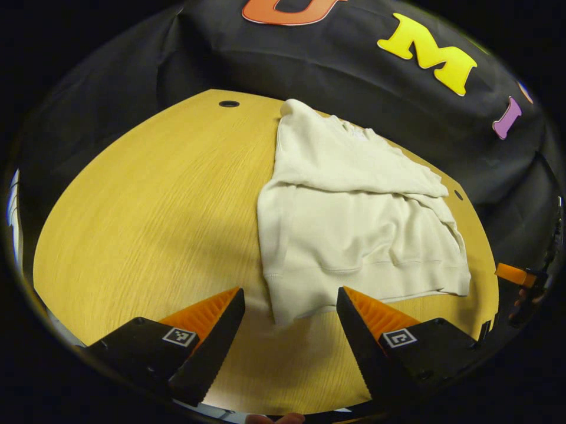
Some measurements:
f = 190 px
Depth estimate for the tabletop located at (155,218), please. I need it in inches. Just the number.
6.7

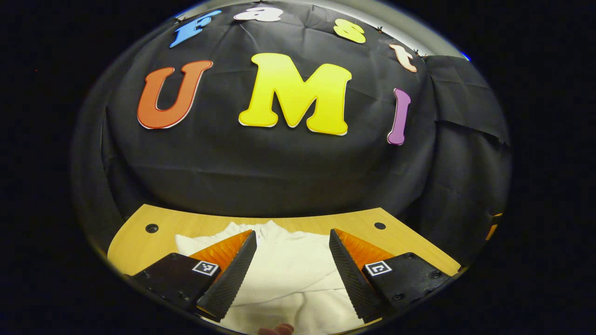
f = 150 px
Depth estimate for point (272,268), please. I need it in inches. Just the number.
10.2

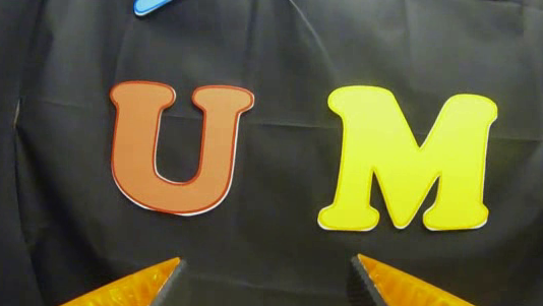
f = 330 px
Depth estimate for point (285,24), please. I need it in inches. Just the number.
21.9

